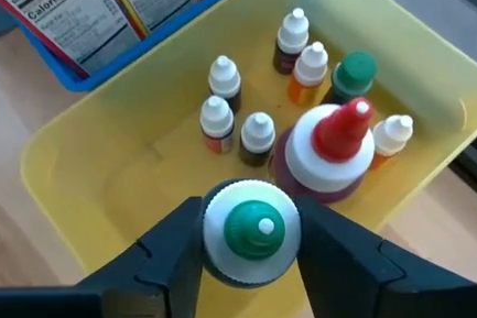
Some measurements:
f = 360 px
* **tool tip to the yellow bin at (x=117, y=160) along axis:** 10.2 centimetres.
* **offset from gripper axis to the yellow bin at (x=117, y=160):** 7.2 centimetres to the left, 2.1 centimetres down.
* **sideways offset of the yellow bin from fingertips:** 7.2 centimetres to the left.
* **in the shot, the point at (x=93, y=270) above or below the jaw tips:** Below.
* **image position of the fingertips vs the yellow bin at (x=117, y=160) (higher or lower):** Lower.
